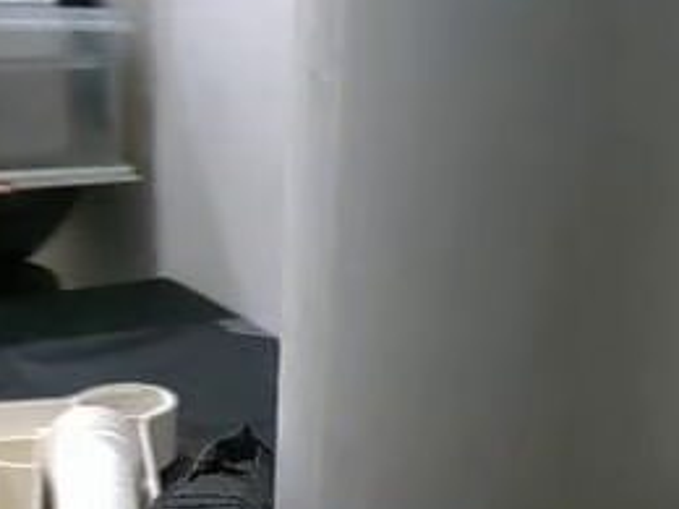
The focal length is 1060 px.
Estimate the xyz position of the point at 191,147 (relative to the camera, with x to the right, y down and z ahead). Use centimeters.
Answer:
(-11.9, -8.4, 87.2)

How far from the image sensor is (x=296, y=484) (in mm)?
75

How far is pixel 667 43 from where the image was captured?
0.066 metres

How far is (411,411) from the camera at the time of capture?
0.223 ft

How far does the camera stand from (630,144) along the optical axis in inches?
2.59

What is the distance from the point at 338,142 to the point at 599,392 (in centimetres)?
2.3

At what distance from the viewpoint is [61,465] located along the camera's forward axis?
18.52 inches

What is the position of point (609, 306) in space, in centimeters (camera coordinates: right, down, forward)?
(1.7, 0.3, 6.7)

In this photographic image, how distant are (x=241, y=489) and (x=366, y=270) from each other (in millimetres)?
27

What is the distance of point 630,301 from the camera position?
0.067 metres

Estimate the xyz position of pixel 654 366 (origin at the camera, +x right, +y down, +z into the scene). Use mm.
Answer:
(21, 7, 68)

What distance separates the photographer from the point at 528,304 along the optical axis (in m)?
0.066

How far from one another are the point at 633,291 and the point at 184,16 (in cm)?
82.9

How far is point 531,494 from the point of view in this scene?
0.067 meters

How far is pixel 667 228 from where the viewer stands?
0.221 feet
